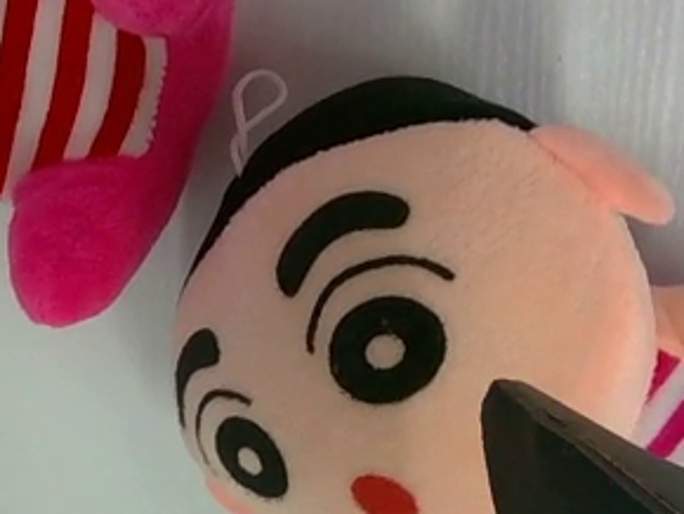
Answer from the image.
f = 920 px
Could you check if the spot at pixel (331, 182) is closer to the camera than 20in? yes
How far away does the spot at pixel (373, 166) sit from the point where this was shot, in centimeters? approx. 18cm
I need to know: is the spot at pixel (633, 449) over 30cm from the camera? no
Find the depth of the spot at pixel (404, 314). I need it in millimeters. approx. 174mm
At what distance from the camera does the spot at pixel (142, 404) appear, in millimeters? approx. 292mm
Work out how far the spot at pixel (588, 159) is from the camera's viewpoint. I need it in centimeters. approx. 18cm
